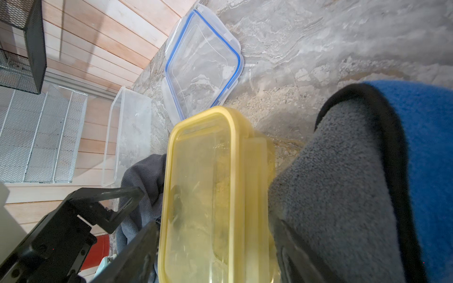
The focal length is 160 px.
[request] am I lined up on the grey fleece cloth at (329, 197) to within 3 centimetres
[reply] No
